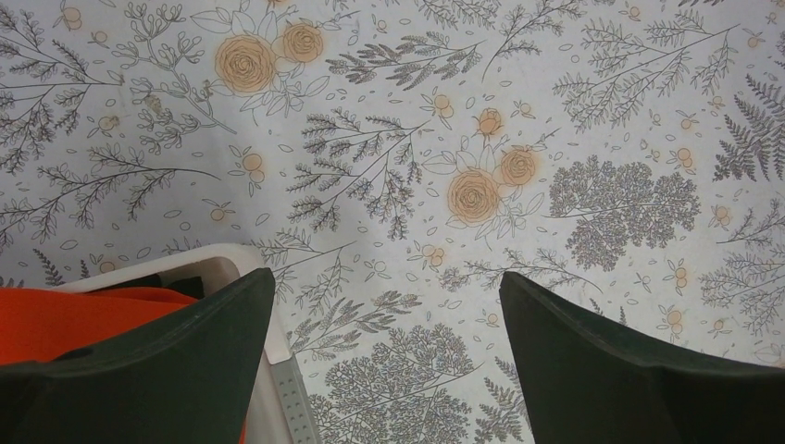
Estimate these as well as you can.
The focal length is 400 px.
Estimate how much forward motion is left before the fingertips draw even with the white basket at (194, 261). In millimetres, please. Return JSON.
Answer: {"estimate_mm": 26}
How far left or right should I steer the arm to line up with the white basket? In millimetres, please. Return JSON. Use signs: + is right.
Answer: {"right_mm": -93}
